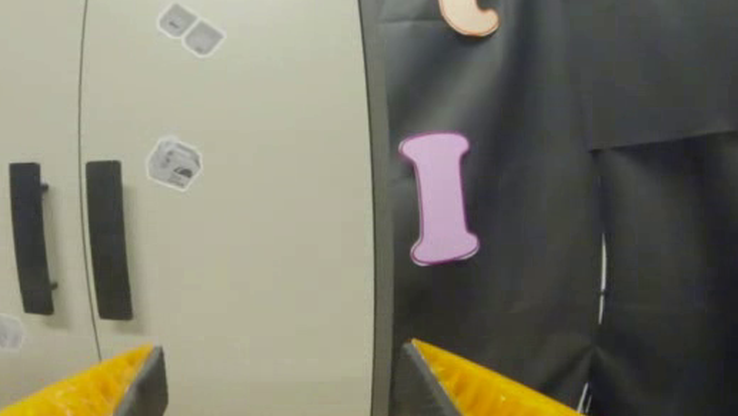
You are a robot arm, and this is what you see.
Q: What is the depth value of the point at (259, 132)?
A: 371 millimetres
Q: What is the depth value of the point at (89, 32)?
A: 329 millimetres
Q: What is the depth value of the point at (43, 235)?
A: 309 millimetres
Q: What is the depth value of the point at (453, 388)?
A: 130 millimetres
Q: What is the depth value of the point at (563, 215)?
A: 1084 millimetres
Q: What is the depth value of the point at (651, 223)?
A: 948 millimetres
